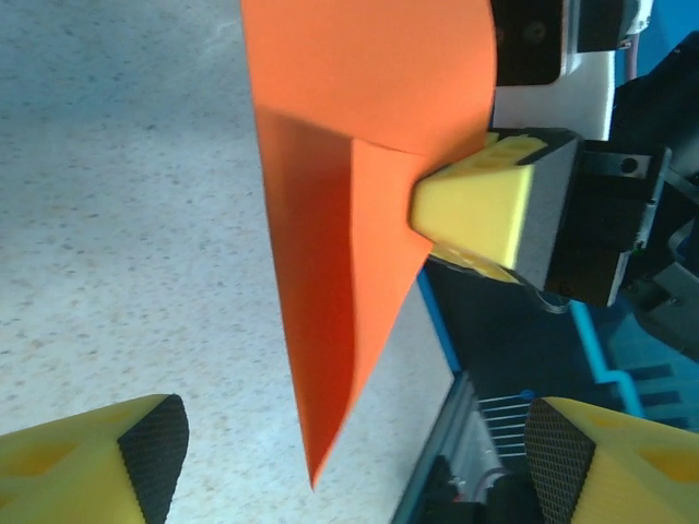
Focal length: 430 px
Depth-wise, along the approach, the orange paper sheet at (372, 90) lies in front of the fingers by 0.059 meters.
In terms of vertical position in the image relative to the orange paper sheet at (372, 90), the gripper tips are further down.
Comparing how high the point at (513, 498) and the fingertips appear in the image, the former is lower.
